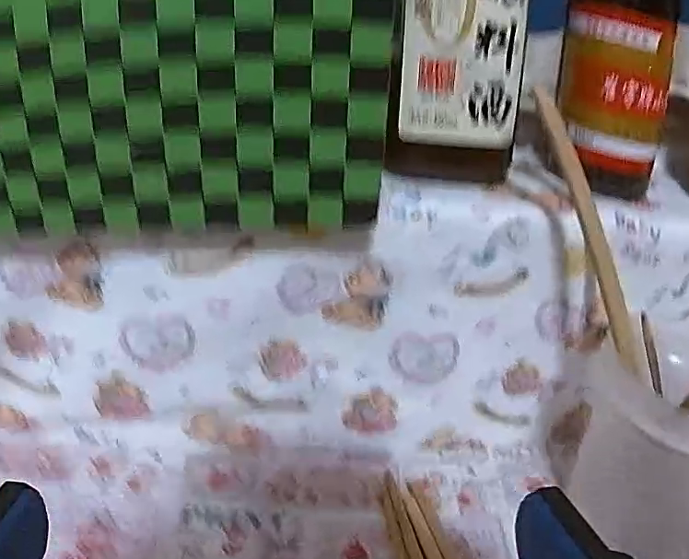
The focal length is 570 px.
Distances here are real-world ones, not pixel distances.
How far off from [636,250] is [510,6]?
136mm

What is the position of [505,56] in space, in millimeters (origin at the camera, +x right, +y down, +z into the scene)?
(77, -104, 243)

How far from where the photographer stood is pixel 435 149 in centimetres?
26.5

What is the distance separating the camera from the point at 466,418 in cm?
30.9

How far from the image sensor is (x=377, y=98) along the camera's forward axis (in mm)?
196

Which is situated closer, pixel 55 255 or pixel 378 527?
pixel 55 255

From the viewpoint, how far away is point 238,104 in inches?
7.49

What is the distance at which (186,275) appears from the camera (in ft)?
0.80

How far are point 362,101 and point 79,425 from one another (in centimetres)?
22.2

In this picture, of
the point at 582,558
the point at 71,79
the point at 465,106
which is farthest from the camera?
the point at 465,106

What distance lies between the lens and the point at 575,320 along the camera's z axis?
0.929 ft

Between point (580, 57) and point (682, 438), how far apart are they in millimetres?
193

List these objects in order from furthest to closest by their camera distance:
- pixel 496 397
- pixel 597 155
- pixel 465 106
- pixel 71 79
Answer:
pixel 496 397, pixel 597 155, pixel 465 106, pixel 71 79

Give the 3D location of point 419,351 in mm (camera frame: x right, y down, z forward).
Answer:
(38, 36, 282)

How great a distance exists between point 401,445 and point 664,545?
0.16 m

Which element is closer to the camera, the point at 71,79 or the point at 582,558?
the point at 582,558

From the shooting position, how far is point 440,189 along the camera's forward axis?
0.26 meters

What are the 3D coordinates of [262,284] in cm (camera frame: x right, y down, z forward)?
(-3.6, 0.2, 25.0)

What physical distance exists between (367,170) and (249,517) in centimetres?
17.5

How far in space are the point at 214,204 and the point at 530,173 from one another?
0.18m

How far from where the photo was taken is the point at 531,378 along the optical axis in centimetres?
29.9

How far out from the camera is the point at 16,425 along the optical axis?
0.895 ft

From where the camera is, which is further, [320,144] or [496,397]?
[496,397]
